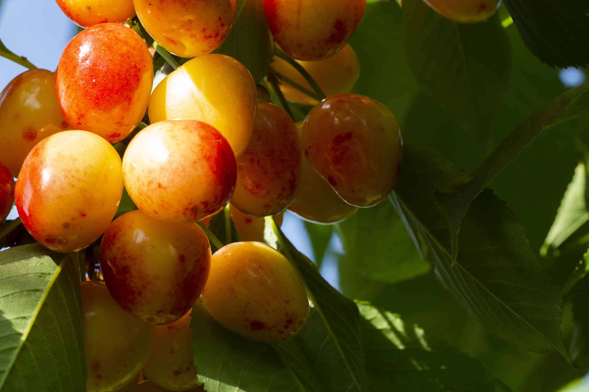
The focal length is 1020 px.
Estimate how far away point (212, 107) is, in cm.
19.0
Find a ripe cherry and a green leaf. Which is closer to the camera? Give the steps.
Ripe cherry: at (69, 190), depth ≈ 18.3 cm
Green leaf: at (480, 256), depth ≈ 22.5 cm
Depths: 18.3 < 22.5
Answer: ripe cherry
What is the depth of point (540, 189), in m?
0.320
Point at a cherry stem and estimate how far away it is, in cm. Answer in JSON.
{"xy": [301, 72], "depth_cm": 25.7}
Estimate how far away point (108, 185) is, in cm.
18.7
